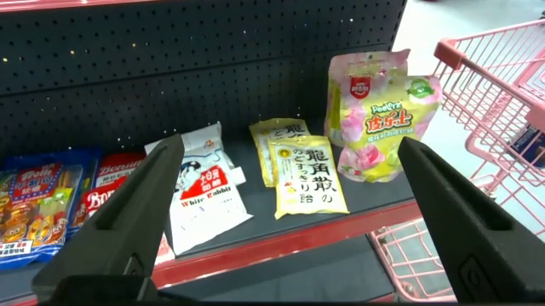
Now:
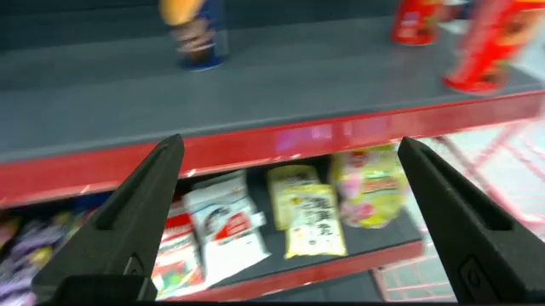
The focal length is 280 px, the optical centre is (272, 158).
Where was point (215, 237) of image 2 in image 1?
[181, 195]
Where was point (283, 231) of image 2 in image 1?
[273, 187]
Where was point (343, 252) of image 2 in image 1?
[345, 210]
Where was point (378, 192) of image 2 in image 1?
[387, 131]
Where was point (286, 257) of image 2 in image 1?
[276, 216]
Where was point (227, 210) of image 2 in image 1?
[198, 165]
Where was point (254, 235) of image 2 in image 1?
[232, 192]
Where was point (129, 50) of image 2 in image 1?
out of view
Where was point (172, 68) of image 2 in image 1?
out of view
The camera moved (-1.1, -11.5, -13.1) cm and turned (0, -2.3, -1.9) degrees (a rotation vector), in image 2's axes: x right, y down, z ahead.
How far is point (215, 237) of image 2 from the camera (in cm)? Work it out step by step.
In image 1: (181, 195)
Lens distortion: small
Corrected for the turn = (181, 195) rotated by (0, 2.3, 1.9) degrees = (192, 192)
Shift in y = 192 - 237 = -45 px
Pixels from centre = 192 - 158 = 34 px
Depth = (focal length × move down - pixels from centre × move ahead) / shift = (280 × (-11.5) - 34 × (-13.1)) / (-45) = (-3220 - (-445.4)) / (-45) = -2774.6 / (-45) = 61.7 cm
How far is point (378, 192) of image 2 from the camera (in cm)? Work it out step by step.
In image 1: (387, 131)
Lens distortion: small
Corrected for the turn = (387, 131) rotated by (0, 2.3, 1.9) degrees = (401, 135)
Shift in y = 135 - 192 = -57 px
Pixels from centre = 135 - 158 = -23 px
Depth = (focal length × move down - pixels from centre × move ahead) / shift = (280 × (-11.5) - (-23) × (-13.1)) / (-57) = (-3220 - 301.3) / (-57) = -3521.3 / (-57) = 61.8 cm
